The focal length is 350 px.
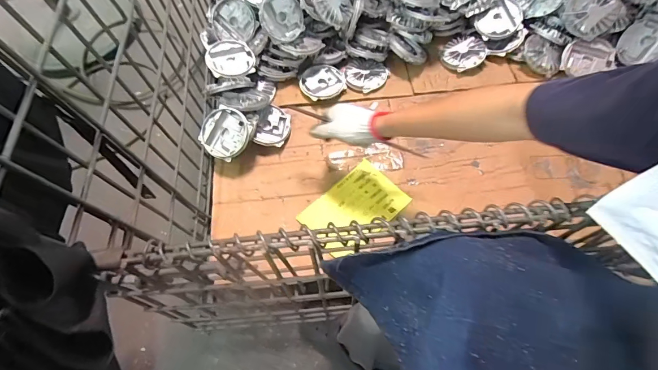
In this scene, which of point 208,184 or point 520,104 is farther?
point 208,184

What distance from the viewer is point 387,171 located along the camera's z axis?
790mm

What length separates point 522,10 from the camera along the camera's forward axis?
0.854m

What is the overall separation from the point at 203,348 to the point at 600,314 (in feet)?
2.384

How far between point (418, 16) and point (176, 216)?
0.696 meters

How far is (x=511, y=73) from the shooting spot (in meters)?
0.867

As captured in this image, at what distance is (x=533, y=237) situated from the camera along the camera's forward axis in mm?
374

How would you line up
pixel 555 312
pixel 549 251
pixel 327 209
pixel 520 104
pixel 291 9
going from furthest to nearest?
pixel 291 9
pixel 327 209
pixel 520 104
pixel 549 251
pixel 555 312

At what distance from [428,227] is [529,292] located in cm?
10.8

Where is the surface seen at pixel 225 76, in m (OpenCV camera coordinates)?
(-0.238, -0.250, 0.813)

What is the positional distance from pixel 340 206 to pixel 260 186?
0.621 ft

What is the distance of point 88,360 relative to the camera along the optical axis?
23.6 cm

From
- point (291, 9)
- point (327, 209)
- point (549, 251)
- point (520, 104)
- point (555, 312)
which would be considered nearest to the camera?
point (555, 312)

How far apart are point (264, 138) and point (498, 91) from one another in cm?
51.3

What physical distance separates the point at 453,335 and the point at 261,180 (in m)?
0.577

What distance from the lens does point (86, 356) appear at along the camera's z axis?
0.235 m

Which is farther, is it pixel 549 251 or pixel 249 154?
pixel 249 154

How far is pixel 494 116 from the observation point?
45.6cm

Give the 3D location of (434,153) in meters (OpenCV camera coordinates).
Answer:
(0.242, -0.073, 0.804)

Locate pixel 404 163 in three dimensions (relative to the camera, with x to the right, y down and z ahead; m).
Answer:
(0.171, -0.049, 0.796)

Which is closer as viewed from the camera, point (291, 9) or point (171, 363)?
point (171, 363)

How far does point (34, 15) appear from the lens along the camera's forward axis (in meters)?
1.143

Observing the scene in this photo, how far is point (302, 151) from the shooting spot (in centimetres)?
82.4
